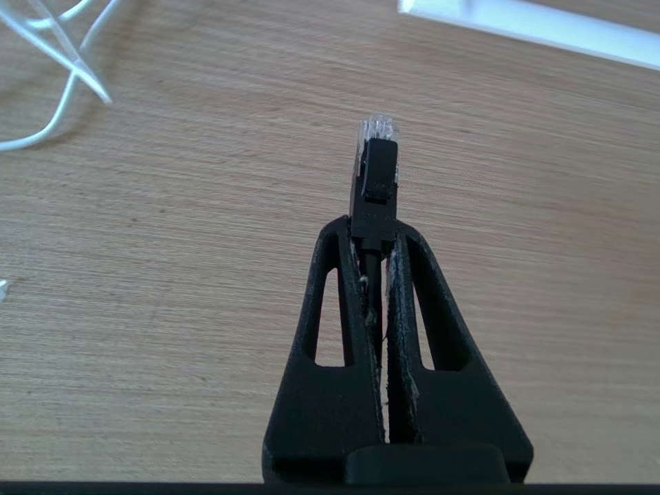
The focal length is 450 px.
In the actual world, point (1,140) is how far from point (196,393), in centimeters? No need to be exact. Roughly 12 centimeters
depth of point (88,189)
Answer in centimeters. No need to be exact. Roughly 18 centimeters
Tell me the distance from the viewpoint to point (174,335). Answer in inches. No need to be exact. Roughly 7 inches
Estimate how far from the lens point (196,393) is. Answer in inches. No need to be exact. Roughly 7 inches
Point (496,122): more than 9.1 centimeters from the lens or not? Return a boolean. True
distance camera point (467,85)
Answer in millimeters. Roughly 211 millimeters
